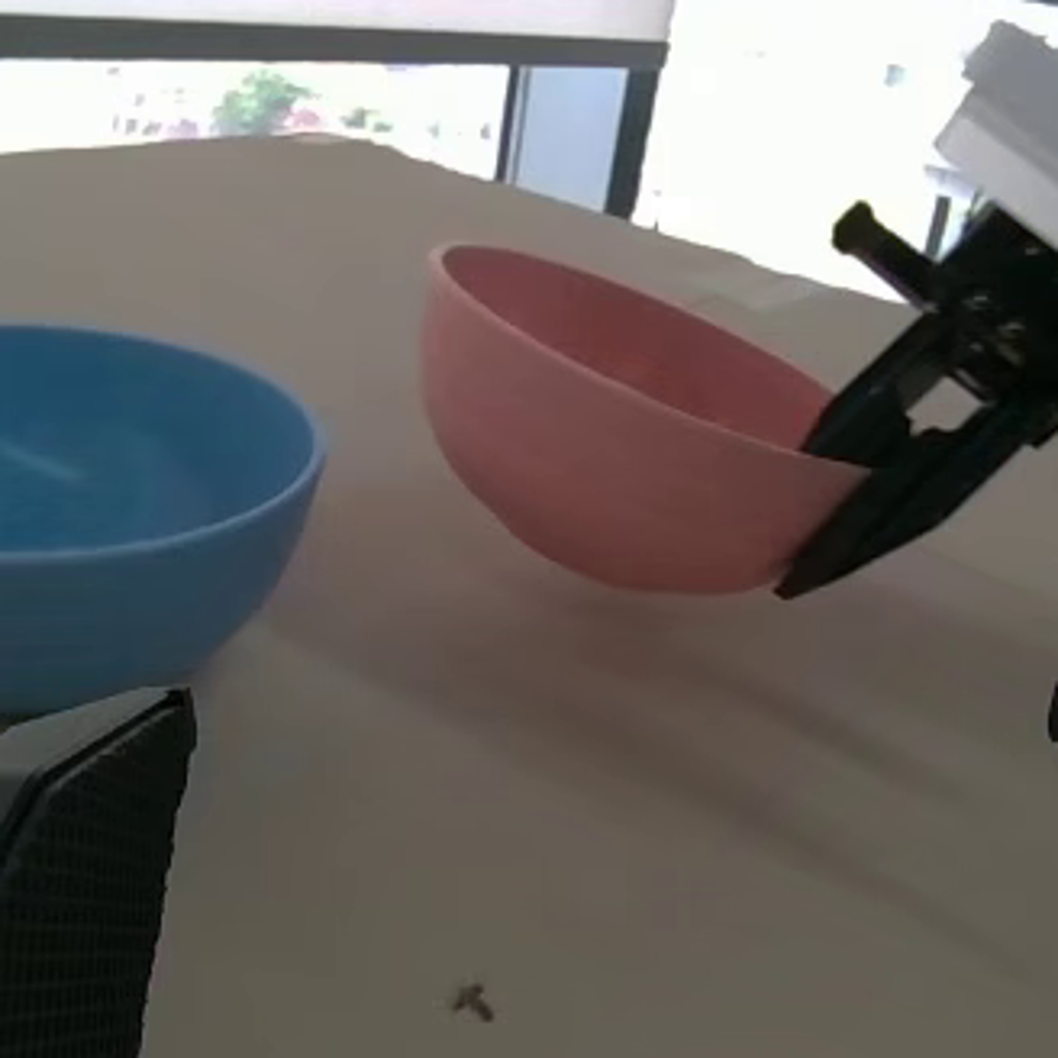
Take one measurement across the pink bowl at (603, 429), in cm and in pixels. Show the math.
Real span ≈ 11.7 cm
Edge pixels: (421, 345), (828, 533)
Span in the image = √((828 − 421)² + (533 − 345)²) = 448 px
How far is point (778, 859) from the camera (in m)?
0.273
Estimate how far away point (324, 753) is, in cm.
28.5
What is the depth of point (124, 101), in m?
1.043
